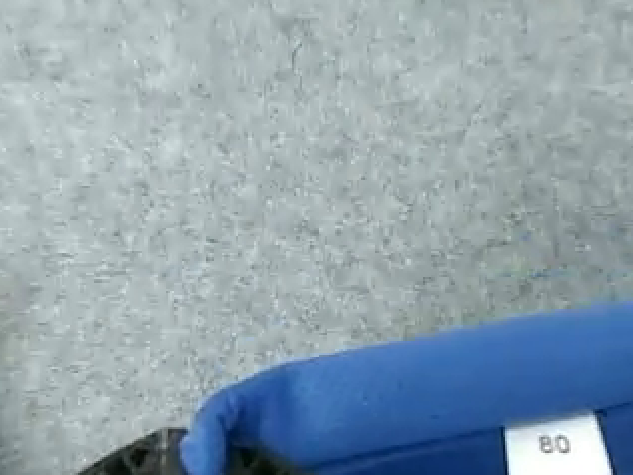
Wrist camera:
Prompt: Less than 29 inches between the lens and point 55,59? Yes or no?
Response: Yes.

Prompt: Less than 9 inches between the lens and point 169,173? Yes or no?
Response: No.

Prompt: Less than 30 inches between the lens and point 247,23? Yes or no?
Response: Yes.

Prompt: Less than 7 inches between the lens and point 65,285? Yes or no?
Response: No.

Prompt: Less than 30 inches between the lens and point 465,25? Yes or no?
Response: Yes.

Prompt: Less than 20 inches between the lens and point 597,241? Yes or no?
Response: Yes.

